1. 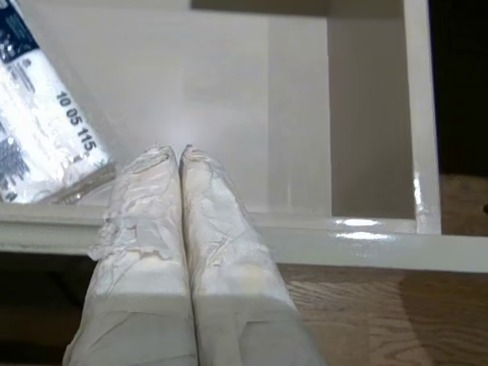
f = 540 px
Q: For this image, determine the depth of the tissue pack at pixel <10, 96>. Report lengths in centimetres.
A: 44.6
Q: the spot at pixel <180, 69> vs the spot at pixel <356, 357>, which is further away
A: spot at pixel <356, 357>
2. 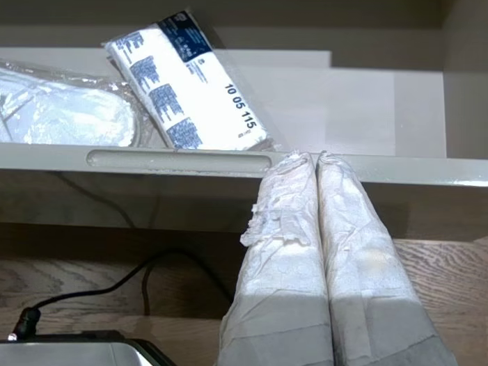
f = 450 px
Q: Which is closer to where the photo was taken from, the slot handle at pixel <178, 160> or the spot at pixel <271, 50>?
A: slot handle at pixel <178, 160>
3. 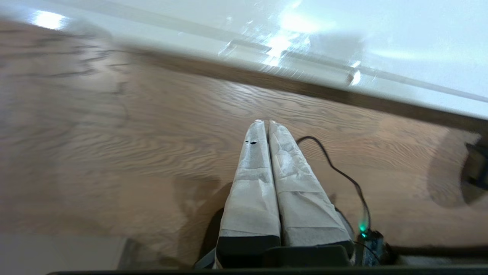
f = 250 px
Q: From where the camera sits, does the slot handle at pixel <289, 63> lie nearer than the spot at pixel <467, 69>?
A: yes
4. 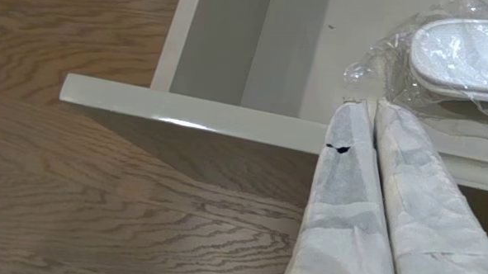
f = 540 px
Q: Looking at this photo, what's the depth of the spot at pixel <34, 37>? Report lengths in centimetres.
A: 114.5
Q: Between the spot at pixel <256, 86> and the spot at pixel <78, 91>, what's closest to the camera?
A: spot at pixel <78, 91>
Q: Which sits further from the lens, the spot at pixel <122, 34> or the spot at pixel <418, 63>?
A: spot at pixel <122, 34>
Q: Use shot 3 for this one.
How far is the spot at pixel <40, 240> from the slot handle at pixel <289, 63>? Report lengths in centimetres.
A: 102.8
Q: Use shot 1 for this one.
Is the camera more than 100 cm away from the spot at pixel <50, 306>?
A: no
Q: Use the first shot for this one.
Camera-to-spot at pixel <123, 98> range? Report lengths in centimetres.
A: 50.7
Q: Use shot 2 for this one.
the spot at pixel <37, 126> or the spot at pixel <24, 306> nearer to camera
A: spot at pixel <37, 126>
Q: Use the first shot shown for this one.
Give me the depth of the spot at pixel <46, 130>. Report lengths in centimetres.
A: 44.7
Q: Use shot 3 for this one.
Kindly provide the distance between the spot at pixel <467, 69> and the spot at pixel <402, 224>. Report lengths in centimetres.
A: 120.1
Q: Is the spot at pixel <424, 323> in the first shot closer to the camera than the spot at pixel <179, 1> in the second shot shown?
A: no
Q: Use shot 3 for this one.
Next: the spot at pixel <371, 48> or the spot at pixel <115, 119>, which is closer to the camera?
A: spot at pixel <371, 48>
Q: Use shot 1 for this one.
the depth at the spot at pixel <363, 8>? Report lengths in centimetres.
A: 47.4
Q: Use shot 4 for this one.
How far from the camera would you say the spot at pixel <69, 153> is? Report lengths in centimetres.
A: 104.3
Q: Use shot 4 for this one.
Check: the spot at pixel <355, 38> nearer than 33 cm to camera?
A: no
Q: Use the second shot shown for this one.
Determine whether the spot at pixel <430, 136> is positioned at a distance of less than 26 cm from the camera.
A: no
